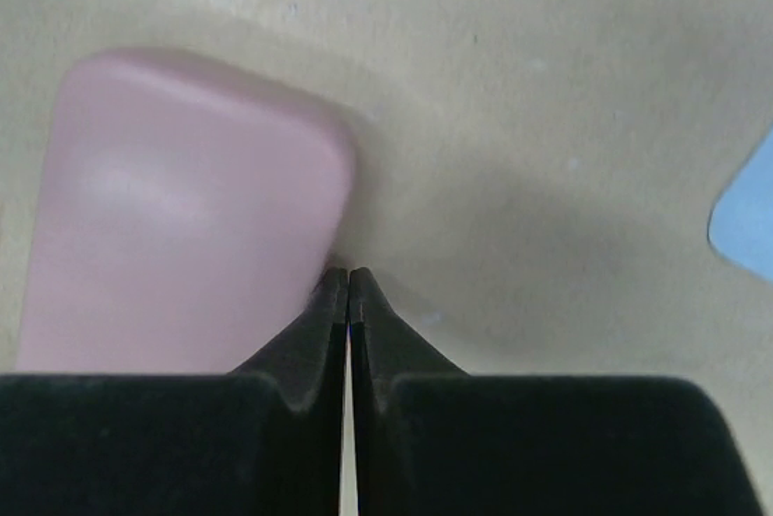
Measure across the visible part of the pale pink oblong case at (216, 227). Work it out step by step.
Actual span ≈ 8.0 cm
Edge pixels: (39, 202), (330, 244)
Apparent span = √((330 - 39)² + (244 - 202)²) = 294 px
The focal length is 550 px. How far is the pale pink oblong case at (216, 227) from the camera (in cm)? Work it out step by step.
Depth = focal length · actual span / apparent span = 550 · 8.0 / 294 = 15.0 cm
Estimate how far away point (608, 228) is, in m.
0.151
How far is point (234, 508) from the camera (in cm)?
3.1
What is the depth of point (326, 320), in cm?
10.3
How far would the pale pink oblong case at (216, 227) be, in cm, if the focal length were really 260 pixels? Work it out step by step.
Depth = focal length · actual span / apparent span = 260 · 8.0 / 294 = 7.1 cm
